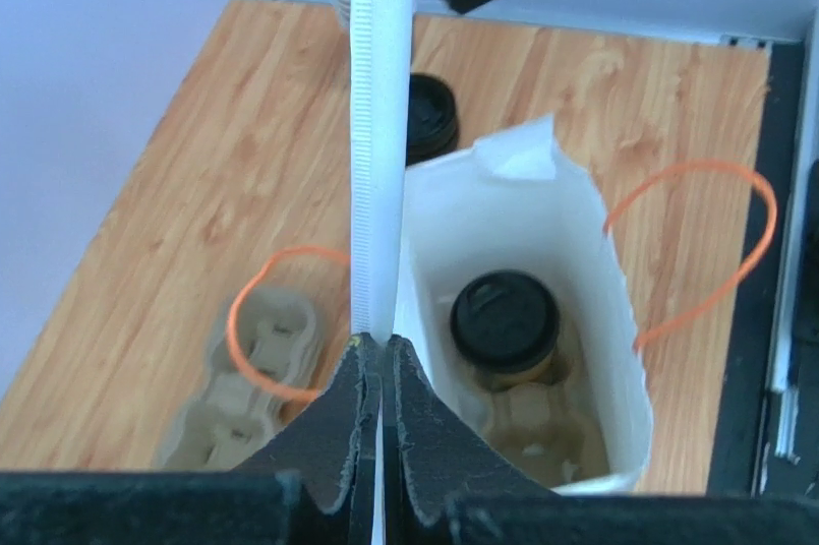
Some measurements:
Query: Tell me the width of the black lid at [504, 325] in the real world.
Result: roughly 85 mm
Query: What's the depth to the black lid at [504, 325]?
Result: roughly 524 mm
